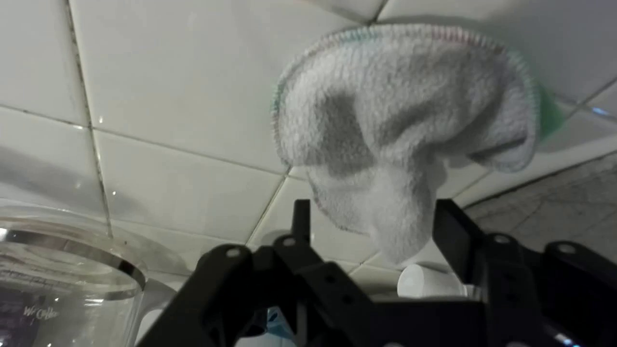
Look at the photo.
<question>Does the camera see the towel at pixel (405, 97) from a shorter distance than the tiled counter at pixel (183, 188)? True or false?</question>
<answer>True</answer>
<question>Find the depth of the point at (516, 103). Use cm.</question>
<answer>~14.5 cm</answer>
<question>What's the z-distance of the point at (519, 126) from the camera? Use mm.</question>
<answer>~150 mm</answer>
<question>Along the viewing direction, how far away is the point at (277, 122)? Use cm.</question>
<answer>~16.5 cm</answer>
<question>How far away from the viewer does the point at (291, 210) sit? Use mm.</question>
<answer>~257 mm</answer>
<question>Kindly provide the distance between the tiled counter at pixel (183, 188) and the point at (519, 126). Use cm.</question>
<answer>~19.7 cm</answer>
